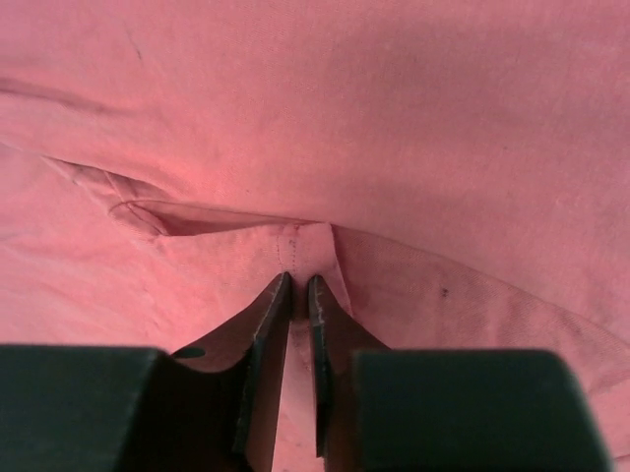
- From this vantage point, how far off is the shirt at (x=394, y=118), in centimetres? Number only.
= 13.6
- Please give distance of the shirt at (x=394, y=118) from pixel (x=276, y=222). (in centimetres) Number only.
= 6.5
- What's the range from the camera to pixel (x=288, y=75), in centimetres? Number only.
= 14.2
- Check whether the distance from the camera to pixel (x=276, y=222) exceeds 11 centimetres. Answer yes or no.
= yes
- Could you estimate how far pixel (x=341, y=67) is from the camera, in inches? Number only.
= 5.3
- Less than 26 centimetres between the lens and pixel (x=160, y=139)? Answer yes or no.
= yes
